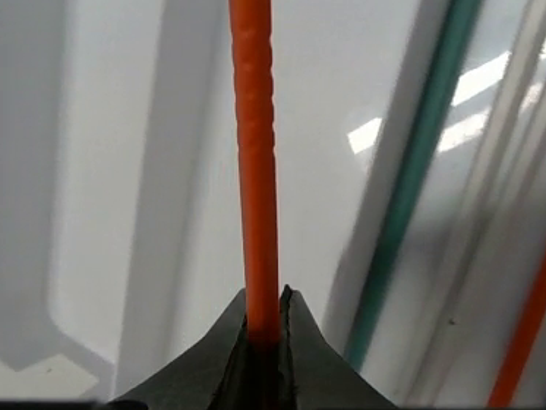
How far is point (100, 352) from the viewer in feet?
0.92

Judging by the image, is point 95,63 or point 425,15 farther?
point 95,63

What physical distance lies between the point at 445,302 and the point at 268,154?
0.378ft

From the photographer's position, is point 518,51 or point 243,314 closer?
point 243,314

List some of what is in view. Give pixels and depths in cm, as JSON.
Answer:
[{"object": "ridged orange chopstick", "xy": [253, 144], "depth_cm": 9.1}]

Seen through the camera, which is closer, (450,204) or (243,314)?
(243,314)

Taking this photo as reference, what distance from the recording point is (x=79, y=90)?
25.0cm

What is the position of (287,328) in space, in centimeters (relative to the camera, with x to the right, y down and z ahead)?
(0.3, 2.4, 11.2)

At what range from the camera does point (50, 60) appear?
0.804ft

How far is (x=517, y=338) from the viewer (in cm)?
17.4

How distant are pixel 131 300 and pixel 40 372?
0.422 ft

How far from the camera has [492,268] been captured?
17.5 centimetres

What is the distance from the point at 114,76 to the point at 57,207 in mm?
72

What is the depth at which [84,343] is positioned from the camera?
0.935 feet

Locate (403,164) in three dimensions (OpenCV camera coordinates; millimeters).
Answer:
(41, -13, 181)

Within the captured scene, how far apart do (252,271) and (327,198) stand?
101 millimetres

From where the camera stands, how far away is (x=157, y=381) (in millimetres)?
87

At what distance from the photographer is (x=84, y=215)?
26.5 cm
